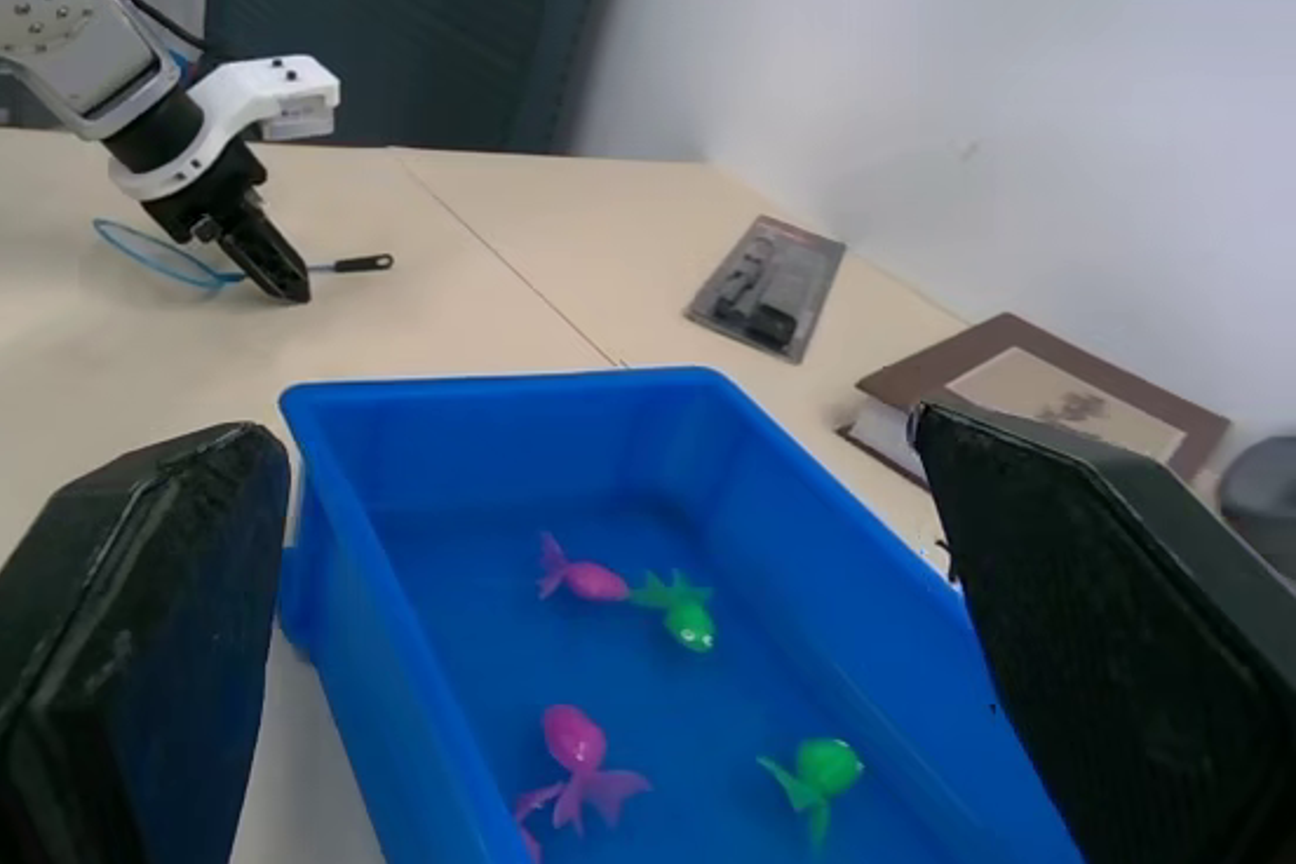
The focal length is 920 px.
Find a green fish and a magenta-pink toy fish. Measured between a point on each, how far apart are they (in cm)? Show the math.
Green fish: at (829, 764), depth ≈ 29.5 cm
Magenta-pink toy fish: at (578, 743), depth ≈ 28.1 cm
Offset in the image plane ≈ 8.3 cm
Depth offset = 29.5 − 28.1 = 1.4 cm
Distance = √(offset in the image plane² + depth offset²) = √(8.3² + 1.4²) = 8.4 cm
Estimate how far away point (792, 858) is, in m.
0.274
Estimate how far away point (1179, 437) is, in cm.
58.7
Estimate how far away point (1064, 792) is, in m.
0.073
